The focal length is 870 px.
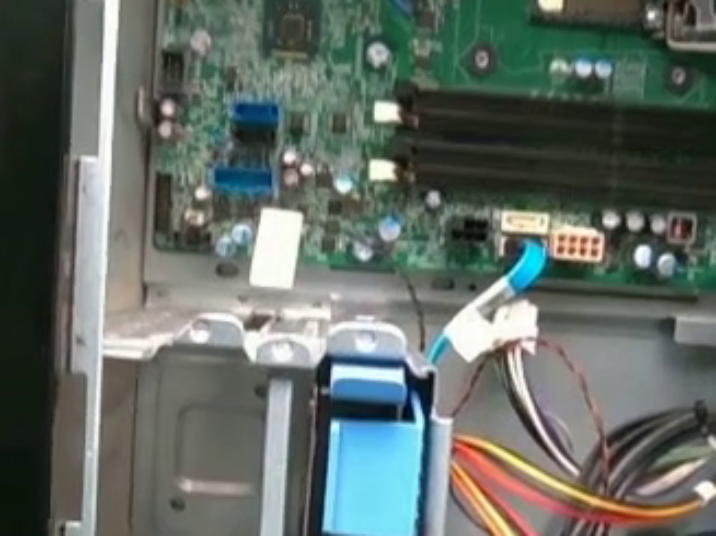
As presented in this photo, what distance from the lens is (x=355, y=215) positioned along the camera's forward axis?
0.328 m

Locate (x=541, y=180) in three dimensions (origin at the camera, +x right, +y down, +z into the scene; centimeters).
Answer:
(6.9, -3.2, 32.8)

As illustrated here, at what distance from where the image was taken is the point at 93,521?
179 millimetres

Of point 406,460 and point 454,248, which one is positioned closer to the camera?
point 406,460

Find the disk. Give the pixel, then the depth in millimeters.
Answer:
(379, 473), 191 millimeters

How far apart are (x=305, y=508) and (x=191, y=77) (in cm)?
18.8

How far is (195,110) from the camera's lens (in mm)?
327

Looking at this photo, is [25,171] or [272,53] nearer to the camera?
[25,171]

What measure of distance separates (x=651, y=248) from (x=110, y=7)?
225mm

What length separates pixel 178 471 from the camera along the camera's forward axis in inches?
13.55

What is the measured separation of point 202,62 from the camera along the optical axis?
0.327 meters

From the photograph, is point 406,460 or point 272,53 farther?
point 272,53

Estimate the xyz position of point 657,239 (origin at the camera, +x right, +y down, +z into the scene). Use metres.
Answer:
(0.115, -0.011, 0.333)

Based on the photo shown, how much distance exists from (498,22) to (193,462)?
0.208 m

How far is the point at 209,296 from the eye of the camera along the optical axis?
0.338 meters

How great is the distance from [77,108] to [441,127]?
0.569ft

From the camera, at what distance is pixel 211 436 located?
0.345 meters

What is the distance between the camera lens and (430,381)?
20.0 cm
